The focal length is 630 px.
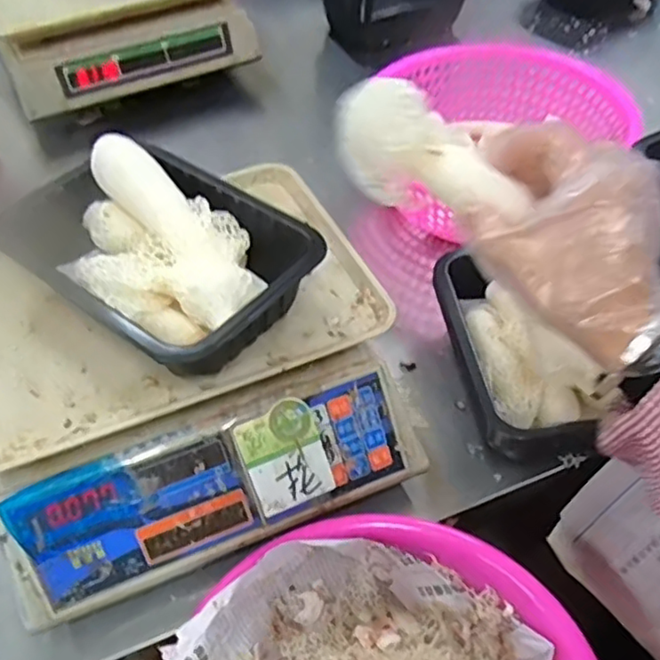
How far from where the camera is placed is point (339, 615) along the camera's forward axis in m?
0.449

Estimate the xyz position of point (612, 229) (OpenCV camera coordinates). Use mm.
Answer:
(146, -48, 344)

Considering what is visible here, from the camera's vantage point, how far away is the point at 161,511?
433 millimetres

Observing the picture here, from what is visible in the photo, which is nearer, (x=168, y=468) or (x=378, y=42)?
(x=168, y=468)

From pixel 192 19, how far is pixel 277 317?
0.564 m

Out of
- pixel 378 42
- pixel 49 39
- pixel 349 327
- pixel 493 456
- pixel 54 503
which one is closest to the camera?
pixel 54 503

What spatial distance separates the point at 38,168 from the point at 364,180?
1.745 ft

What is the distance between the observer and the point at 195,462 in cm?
44.0

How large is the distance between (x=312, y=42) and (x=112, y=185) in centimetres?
69.9

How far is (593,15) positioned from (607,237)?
3.033ft

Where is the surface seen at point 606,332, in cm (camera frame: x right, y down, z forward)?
(14.6, 0.4, 34.0)

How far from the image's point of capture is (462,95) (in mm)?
842

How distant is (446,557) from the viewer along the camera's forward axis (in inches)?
17.81

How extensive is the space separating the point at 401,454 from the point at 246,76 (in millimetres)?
678

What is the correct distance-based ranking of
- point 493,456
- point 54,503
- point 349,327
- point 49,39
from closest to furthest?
point 54,503 → point 349,327 → point 493,456 → point 49,39

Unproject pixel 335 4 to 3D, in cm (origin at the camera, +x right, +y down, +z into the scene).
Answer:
(0.6, -45.5, 101.0)

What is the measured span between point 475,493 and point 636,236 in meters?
0.258

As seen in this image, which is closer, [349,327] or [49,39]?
[349,327]

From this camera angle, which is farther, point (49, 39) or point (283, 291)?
point (49, 39)

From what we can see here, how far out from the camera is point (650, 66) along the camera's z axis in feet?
3.337

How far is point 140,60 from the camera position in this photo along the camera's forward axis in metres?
0.857

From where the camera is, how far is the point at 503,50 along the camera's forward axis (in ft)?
2.597

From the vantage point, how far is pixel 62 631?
1.421 ft
